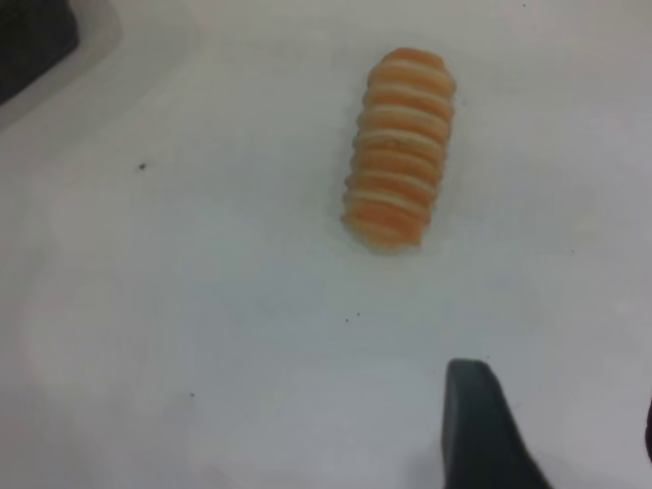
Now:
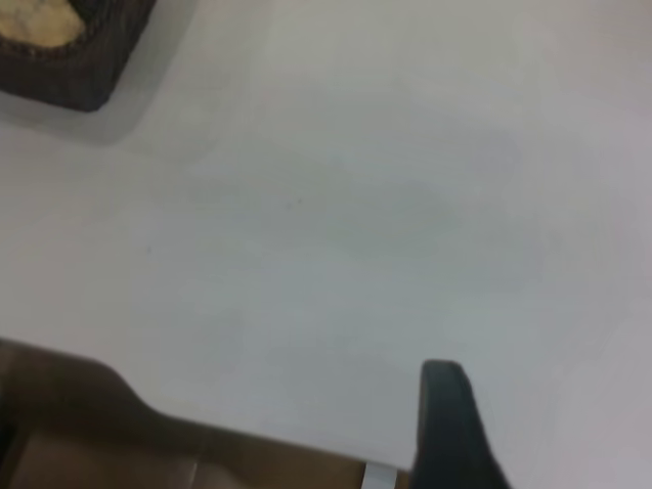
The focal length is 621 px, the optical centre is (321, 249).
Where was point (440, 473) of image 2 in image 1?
on the gripper
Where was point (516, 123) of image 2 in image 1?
[613, 179]
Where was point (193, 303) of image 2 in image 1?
[251, 455]
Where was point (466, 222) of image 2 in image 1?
[564, 316]
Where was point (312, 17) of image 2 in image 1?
[351, 83]
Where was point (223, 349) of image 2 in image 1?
out of view
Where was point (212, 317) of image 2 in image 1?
[273, 471]
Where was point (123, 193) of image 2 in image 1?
[161, 328]
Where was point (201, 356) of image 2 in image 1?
out of view
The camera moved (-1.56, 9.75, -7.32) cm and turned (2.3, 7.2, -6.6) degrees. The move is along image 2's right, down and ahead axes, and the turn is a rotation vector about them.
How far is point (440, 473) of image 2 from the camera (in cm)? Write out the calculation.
Same point in image 1: it moves with the camera, so can't triangulate
Depth ≈ 8.6 cm
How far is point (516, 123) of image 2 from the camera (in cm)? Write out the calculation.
Same point in image 1: (613, 179)
Lens distortion: small
Without the rotation = (613, 179) rotated by (-2.3, -7.2, 6.6) degrees = (526, 235)
Disparity in y = 235 - 123 = 112 px
Pixels from centre = 235 - 249 = -14 px
Depth = (focal length * move down - pixels from centre * move ahead) / disparity = (621 * 9.75 - (-14) * (-7.32)) / 112 = (6054.75 - 102.48) / 112 = 5952.27 / 112 = 53.1 cm
